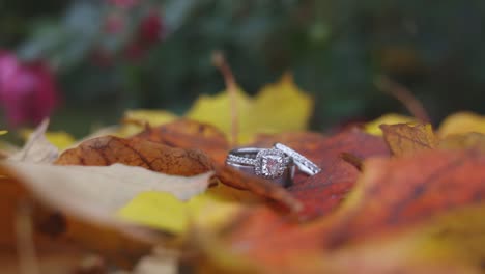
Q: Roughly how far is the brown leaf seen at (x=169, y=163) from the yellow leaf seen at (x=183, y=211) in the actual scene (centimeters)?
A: ~4 cm
